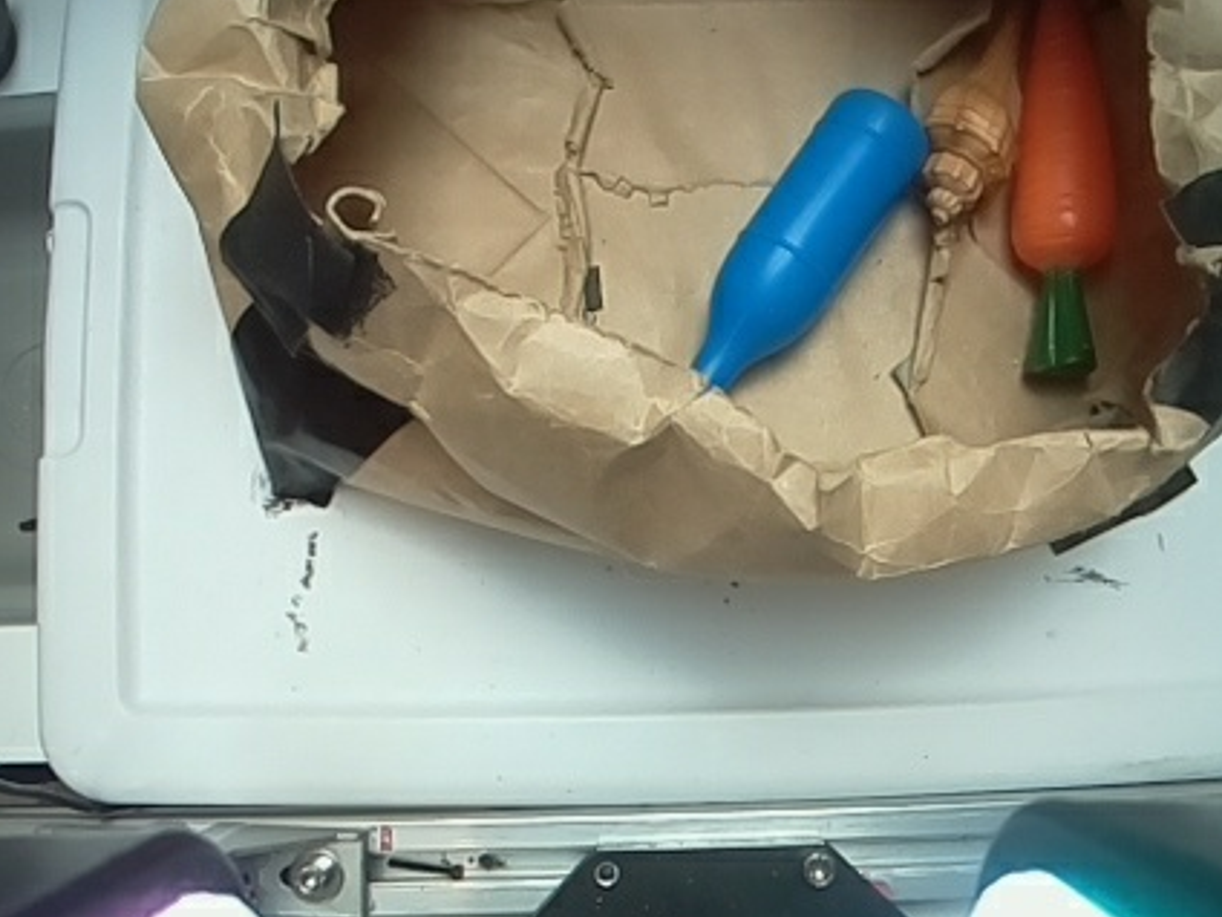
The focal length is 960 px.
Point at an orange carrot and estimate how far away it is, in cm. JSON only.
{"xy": [1064, 136], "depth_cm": 27.0}
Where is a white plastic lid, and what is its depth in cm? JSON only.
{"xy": [690, 670], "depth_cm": 27.8}
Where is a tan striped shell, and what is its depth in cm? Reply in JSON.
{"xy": [969, 131], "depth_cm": 26.6}
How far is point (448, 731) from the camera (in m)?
0.28
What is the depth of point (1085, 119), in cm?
27.0
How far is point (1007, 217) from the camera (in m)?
0.29
